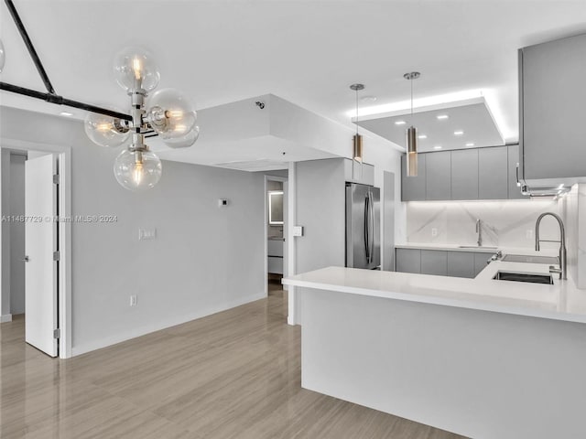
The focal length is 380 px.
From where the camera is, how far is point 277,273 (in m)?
8.37

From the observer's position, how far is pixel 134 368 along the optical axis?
3605 mm

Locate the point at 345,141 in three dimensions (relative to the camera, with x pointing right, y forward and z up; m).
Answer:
(0.64, 4.61, 0.95)

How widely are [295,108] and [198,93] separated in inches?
35.9

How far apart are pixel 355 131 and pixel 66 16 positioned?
334 centimetres

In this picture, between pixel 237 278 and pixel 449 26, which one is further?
pixel 237 278

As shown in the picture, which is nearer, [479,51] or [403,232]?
[479,51]

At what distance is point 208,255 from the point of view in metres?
5.41

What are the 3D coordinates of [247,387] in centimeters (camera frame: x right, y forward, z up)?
(-38, 319, -140)

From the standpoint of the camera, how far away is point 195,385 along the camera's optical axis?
3234mm

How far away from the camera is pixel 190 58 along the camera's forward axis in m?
2.61

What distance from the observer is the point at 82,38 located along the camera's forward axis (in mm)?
2352

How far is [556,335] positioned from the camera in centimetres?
223

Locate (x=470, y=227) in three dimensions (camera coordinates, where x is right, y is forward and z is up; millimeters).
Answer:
(2794, 6008, -123)

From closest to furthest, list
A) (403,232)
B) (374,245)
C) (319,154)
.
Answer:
(319,154) < (374,245) < (403,232)

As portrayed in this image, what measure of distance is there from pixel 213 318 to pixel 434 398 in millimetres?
3372

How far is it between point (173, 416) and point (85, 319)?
1.91 meters

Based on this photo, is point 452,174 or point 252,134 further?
point 452,174

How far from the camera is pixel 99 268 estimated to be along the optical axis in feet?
13.7

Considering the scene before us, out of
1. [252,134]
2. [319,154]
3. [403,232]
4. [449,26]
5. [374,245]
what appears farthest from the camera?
[403,232]

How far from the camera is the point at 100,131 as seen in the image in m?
1.58

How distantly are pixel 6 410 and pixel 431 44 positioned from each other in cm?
398

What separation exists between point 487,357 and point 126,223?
384cm
